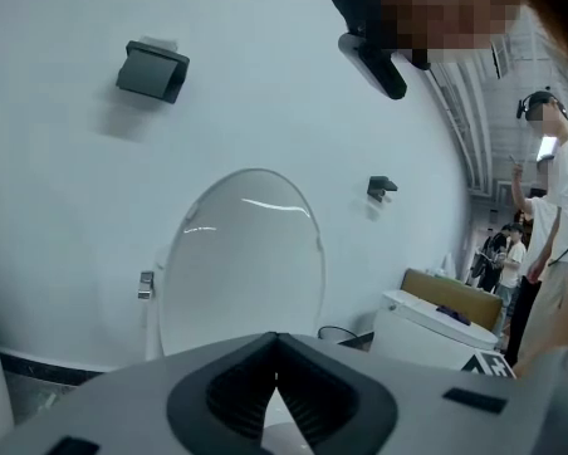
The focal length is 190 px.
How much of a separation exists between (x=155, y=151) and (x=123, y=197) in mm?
157

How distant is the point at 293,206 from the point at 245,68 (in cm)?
55.1

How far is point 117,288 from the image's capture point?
1.395 ft

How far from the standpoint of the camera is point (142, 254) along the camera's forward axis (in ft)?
1.520

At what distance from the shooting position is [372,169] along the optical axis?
3.237 ft

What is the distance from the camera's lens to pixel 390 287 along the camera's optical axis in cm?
131.3

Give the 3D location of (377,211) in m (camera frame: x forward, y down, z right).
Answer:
(1.064, -0.097, 0.549)

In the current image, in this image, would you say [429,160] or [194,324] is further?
[429,160]

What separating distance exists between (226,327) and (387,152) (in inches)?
48.29

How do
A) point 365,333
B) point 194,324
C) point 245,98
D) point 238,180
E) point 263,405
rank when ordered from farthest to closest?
point 365,333 → point 245,98 → point 238,180 → point 194,324 → point 263,405

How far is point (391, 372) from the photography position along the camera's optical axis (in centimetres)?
6.0

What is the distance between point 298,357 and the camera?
0.261ft

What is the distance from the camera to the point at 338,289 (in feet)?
3.161

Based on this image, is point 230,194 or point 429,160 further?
point 429,160

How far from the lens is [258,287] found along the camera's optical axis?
14.07 inches

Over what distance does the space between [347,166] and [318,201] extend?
25.0cm

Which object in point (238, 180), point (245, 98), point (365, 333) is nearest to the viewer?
point (238, 180)

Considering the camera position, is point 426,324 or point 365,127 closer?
point 426,324

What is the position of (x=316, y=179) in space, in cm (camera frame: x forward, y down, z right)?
(77.8, -20.1, 13.3)

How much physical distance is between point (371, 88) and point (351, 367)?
4.277 ft

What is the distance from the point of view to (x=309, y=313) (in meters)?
0.422

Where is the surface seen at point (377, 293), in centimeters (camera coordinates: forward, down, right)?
(121.5, 45.3, 66.1)

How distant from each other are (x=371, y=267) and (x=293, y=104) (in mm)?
976
